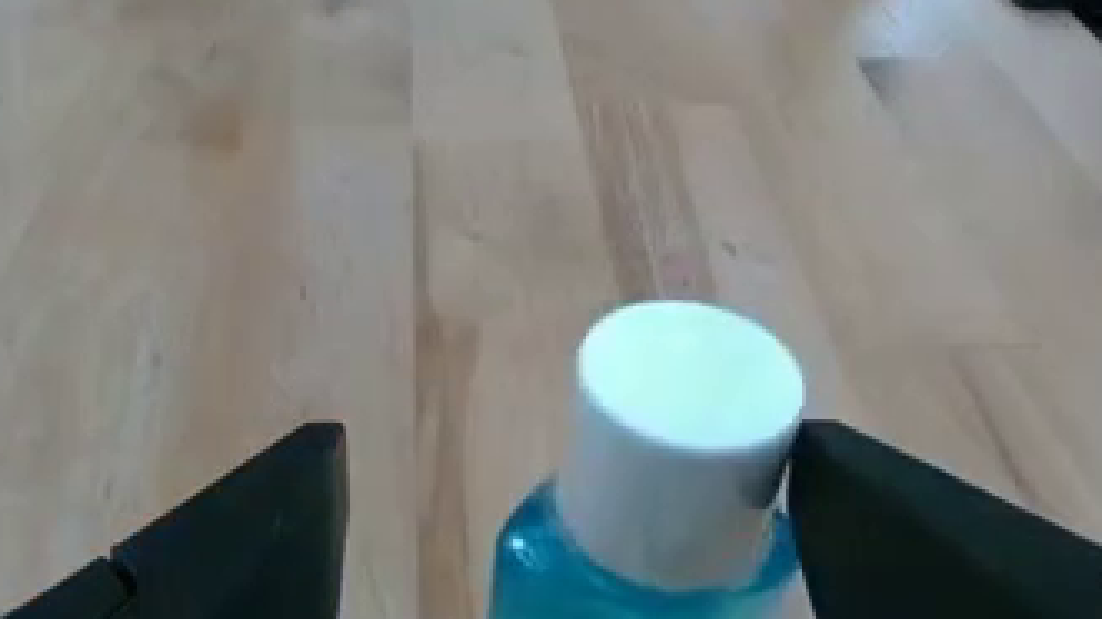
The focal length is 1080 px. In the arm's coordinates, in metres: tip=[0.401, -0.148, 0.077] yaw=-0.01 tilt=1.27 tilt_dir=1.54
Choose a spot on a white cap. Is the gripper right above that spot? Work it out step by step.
White cap: pixel (690, 381)
Where the gripper would land: (560, 480)
Offset right in the image ≈ 0.012 m
Offset up in the image ≈ 0.002 m
Image right, in the arm's axes = (cos(yaw), sin(yaw)) = (cos(-0.01), sin(-0.01)) = (1.000, -0.010)
Image up, in the arm's axes = (-sin(yaw), cos(yaw)) = (0.010, 1.000)
Move = offset right · image right + offset up · image up = 0.012 · (1.000, -0.010) + 0.002 · (0.010, 1.000) = (0.012, 0.002) m
Goal = tip + move = (0.401, -0.148) + (0.012, 0.002) = (0.413, -0.146) m
Length of the move = √(0.012² + 0.002²) = 0.012 m
Lined up (within 0.02 m)? 0.012 < 0.02, so yes
